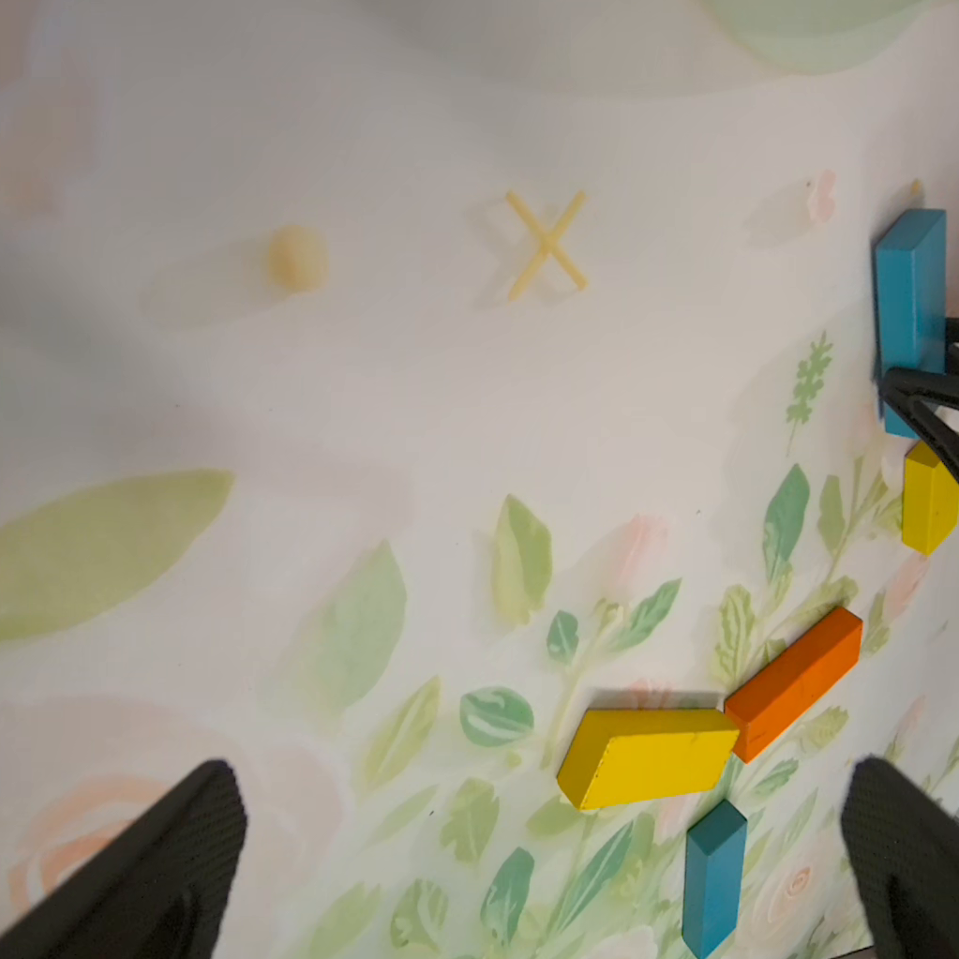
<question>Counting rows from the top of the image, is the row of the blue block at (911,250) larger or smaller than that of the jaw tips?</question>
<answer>smaller</answer>
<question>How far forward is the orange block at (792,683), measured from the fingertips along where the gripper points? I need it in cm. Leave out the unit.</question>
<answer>15.3</answer>
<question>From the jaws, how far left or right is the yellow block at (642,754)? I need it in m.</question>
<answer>right: 0.034</answer>
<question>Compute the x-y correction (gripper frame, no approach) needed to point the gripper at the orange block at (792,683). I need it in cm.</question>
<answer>right: 11.2, down: 13.9</answer>
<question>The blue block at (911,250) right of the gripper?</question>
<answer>yes</answer>
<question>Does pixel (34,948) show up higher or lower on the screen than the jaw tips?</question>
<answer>lower</answer>
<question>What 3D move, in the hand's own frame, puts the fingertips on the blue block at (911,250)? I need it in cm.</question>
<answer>right: 13.4, up: 4.2, forward: 17.8</answer>
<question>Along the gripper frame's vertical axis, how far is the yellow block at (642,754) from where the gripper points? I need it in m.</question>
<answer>down: 0.119</answer>
